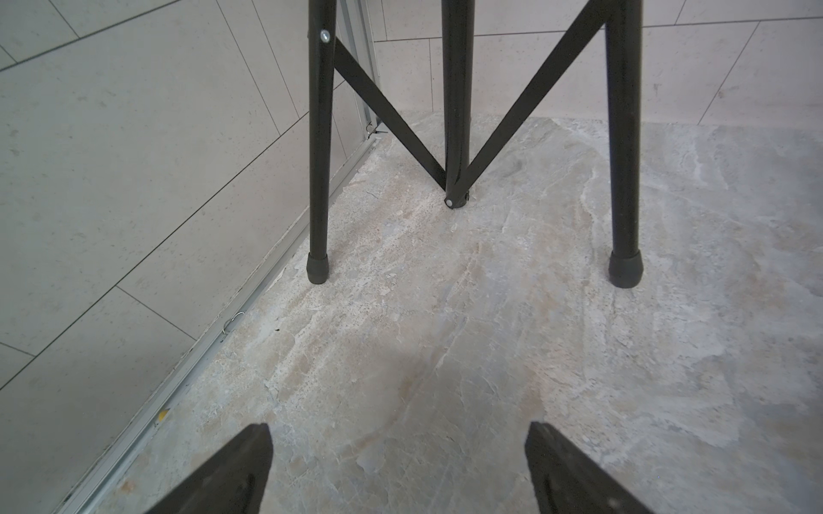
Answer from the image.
the music stand at (318, 177) above/below tool axis (wrist cam) - Up: 5.3 cm.
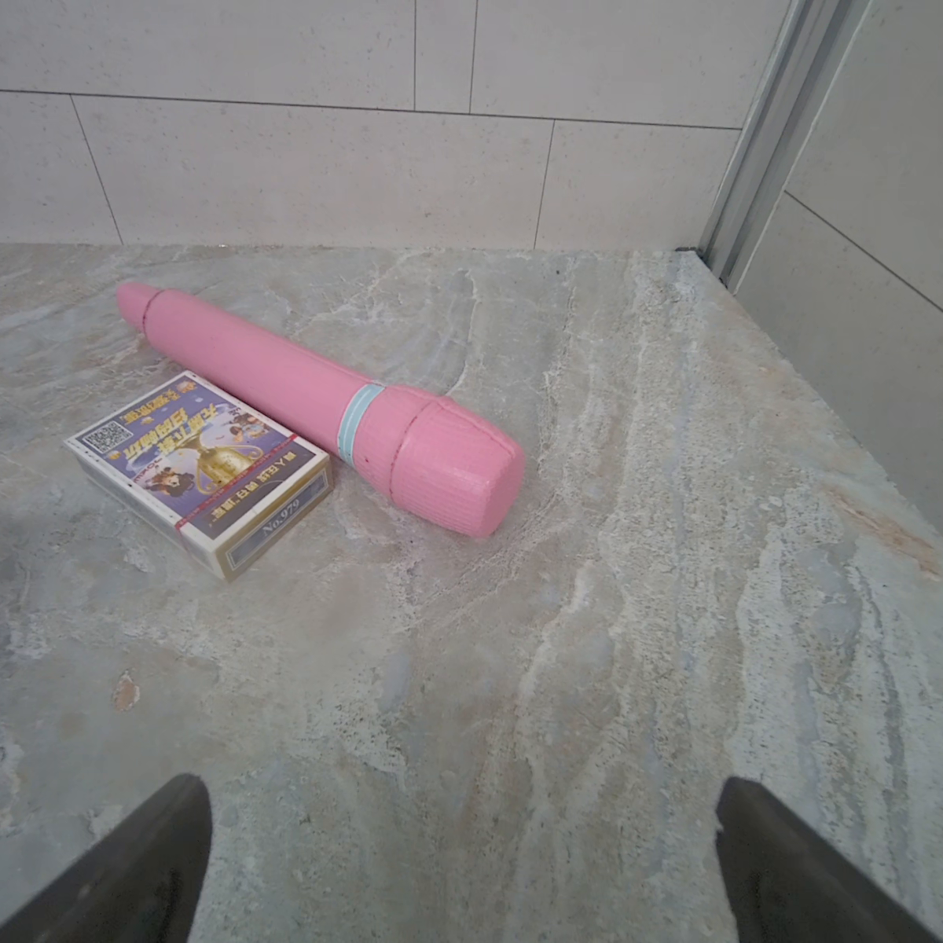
the pink tube at (317, 400) above/below tool axis (wrist cam) - Up: 2.4 cm.
